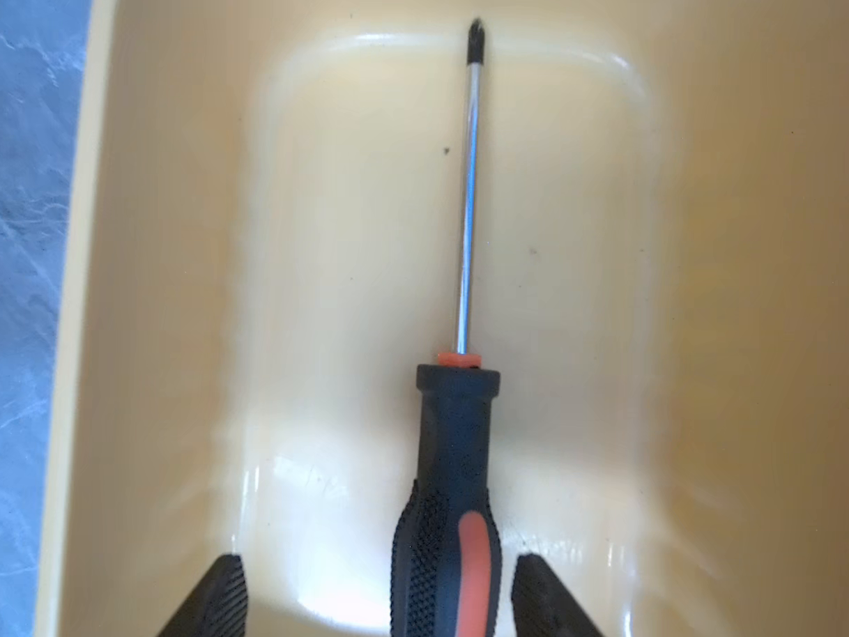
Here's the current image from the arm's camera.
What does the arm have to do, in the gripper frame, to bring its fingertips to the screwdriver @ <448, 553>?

1.6 cm to the right / 2.2 cm down / 2.2 cm forward.

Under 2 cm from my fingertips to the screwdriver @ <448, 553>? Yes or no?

No.

